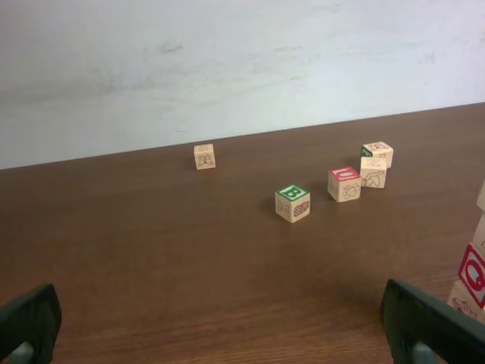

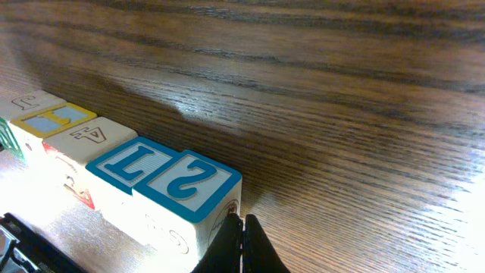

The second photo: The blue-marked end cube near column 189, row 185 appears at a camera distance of 8.8 centimeters.
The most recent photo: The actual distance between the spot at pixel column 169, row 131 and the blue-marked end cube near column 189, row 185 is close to 3.3 centimeters.
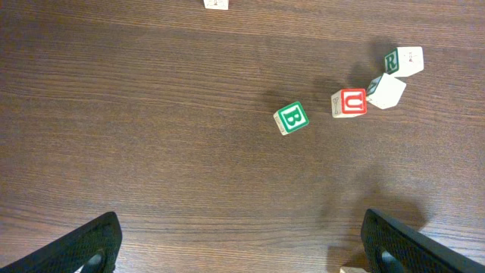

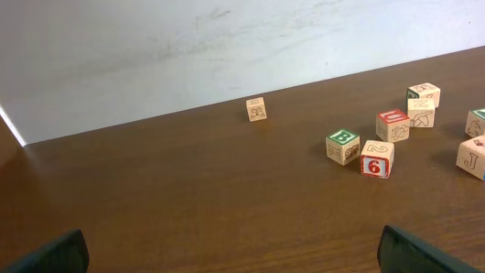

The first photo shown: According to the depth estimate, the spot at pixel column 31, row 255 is 37.5 centimeters from the camera.
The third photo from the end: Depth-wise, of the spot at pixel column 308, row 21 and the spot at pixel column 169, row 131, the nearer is the spot at pixel column 308, row 21.
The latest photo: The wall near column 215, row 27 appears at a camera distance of 55.6 centimeters.
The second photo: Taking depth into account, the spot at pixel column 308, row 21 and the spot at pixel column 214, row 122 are 4.8 centimeters apart.
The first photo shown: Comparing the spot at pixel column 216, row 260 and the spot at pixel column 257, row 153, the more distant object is the spot at pixel column 257, row 153.
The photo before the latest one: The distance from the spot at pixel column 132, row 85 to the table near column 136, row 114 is 3.9 centimeters.
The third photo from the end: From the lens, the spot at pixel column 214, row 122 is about 9.4 centimeters away.
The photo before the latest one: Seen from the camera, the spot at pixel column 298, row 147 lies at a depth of 32.0 centimeters.
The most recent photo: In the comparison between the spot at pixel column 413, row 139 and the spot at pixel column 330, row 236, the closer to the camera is the spot at pixel column 330, row 236.
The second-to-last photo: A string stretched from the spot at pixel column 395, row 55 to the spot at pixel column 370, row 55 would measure 3.4 centimeters.
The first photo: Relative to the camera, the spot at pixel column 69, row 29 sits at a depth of 50.2 centimeters.
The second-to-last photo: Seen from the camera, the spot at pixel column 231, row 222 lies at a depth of 31.1 centimeters.
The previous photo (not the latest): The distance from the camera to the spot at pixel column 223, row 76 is 32.5 centimeters.
